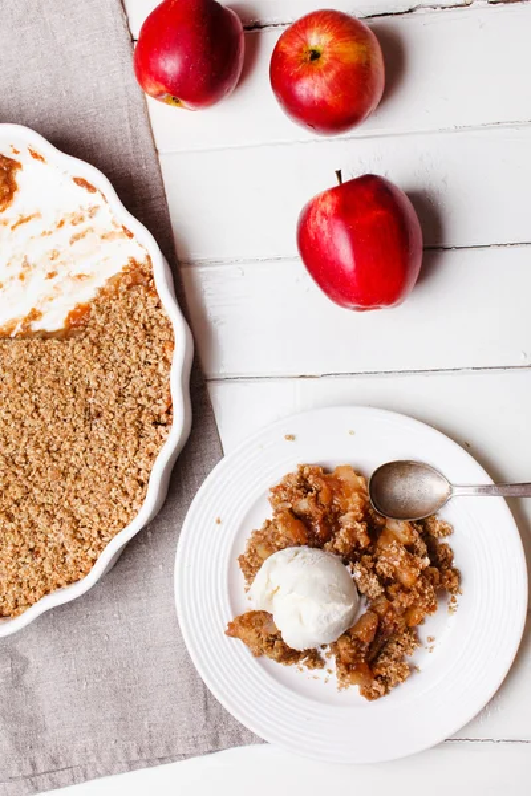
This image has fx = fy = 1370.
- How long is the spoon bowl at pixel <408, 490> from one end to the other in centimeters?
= 4.9
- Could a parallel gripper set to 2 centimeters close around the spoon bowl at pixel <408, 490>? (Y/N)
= N
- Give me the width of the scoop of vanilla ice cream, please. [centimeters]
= 6.1
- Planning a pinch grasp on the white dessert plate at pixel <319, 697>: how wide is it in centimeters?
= 20.9
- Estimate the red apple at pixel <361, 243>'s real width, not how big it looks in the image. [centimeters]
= 7.3
